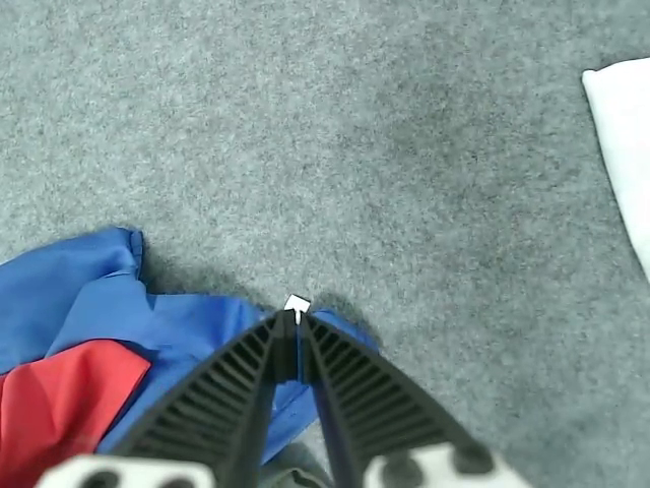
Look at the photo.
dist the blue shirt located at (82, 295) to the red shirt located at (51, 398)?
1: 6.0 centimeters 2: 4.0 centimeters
1

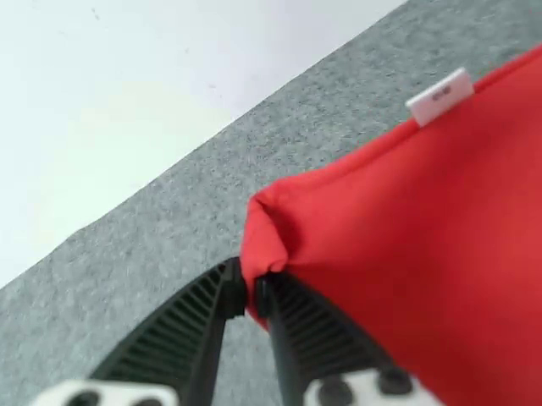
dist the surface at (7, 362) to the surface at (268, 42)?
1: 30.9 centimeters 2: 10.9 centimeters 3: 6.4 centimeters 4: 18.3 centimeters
1

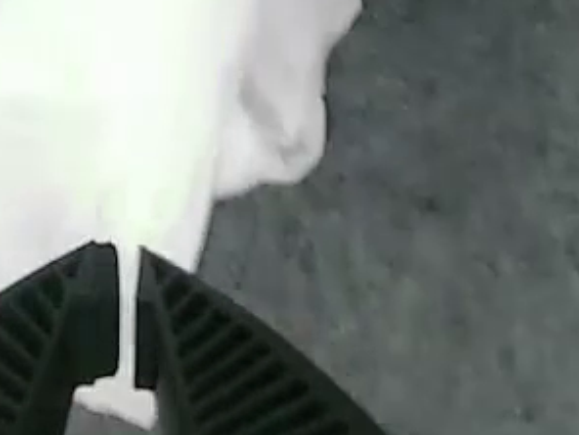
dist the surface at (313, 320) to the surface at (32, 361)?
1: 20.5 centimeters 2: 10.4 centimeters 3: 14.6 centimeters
3

